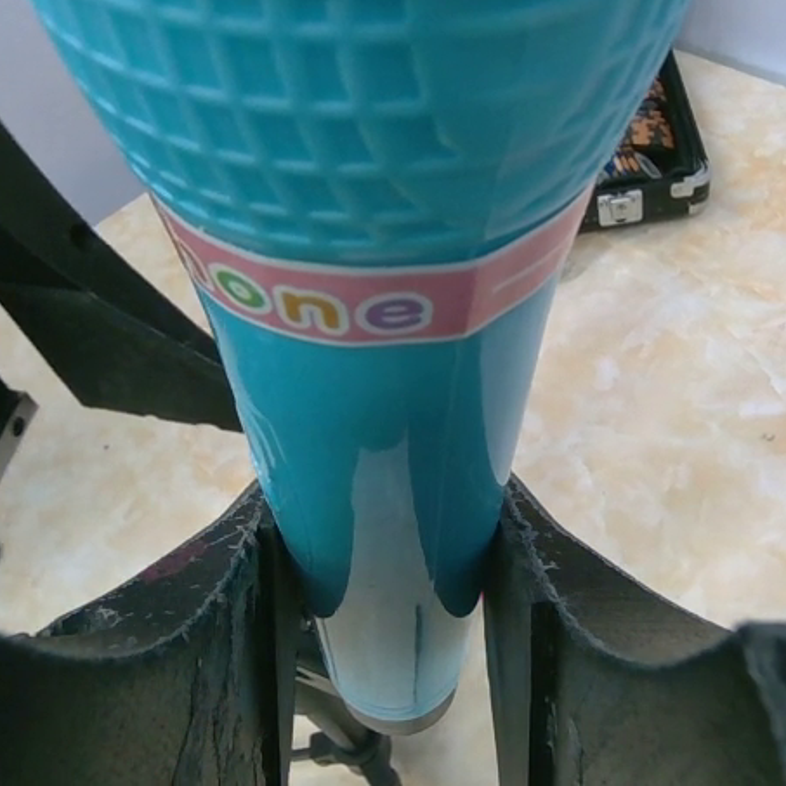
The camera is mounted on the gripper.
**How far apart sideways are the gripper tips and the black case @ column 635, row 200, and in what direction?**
Right: 14.7 centimetres.

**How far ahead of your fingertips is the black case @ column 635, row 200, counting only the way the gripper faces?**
32.3 centimetres.

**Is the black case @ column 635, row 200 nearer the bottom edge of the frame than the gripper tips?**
No.

